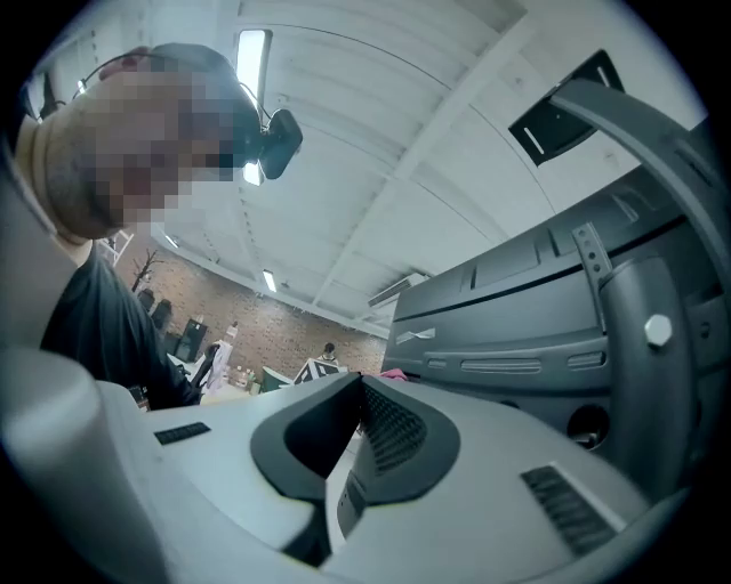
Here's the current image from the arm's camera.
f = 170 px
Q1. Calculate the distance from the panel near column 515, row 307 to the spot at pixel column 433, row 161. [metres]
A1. 1.43 m.

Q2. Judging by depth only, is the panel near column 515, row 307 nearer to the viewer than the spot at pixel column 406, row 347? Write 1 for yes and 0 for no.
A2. 1

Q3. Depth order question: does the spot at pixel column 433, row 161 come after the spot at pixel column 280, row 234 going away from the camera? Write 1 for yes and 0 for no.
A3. 0

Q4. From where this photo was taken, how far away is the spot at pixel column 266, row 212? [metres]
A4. 2.09 m.

